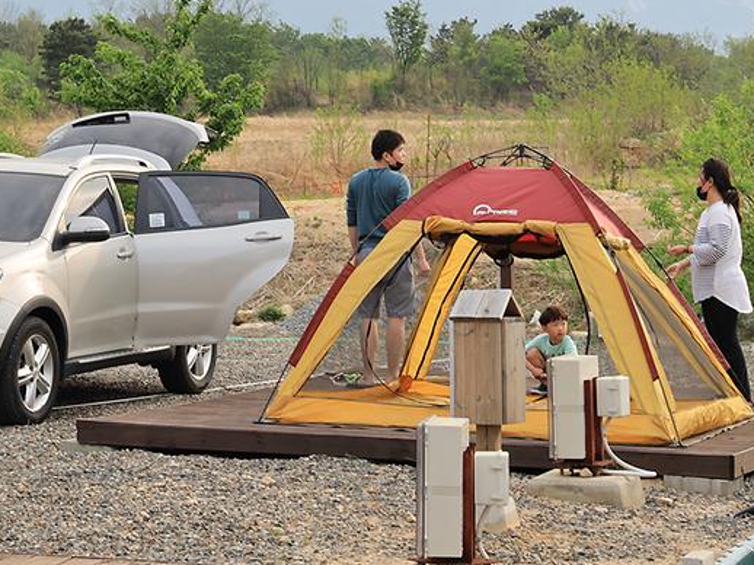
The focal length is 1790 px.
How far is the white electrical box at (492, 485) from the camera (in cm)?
672.7
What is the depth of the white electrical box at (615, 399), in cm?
903.1
